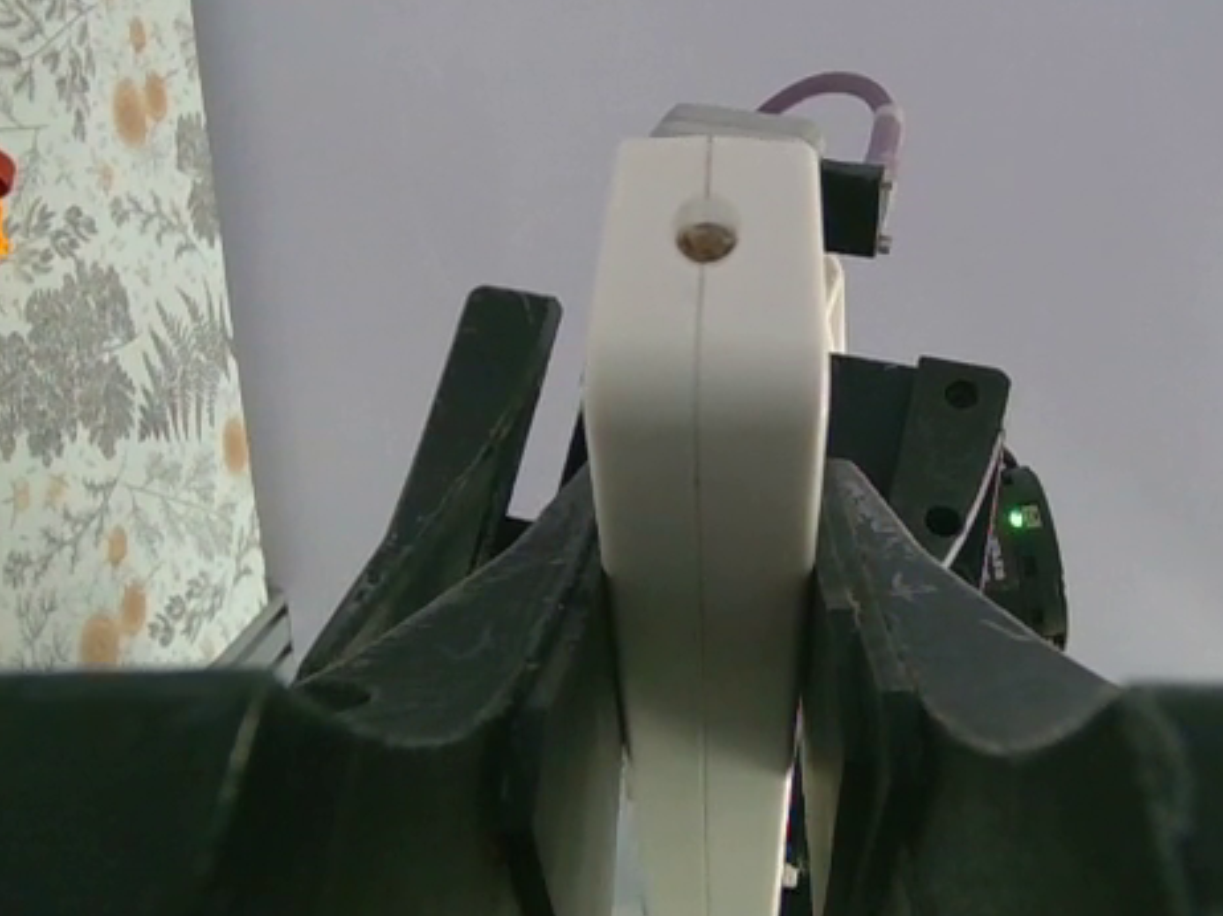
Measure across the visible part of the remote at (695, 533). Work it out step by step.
Physical span ~ 2.0 cm
Edges: (598, 527), (814, 541)
Span in the image = sqrt((814 - 598)**2 + (541 - 527)**2) = 216 px
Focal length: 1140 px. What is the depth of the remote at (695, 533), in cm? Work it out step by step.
Distance = focal length * physical span / span in the image = 1140 * 2.0 / 216 = 10.6 cm
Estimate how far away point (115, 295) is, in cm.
63.2
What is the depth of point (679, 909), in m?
0.138
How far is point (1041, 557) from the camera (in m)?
0.317
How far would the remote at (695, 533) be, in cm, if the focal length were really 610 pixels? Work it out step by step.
Distance = focal length * physical span / span in the image = 610 * 2.0 / 216 = 5.6 cm
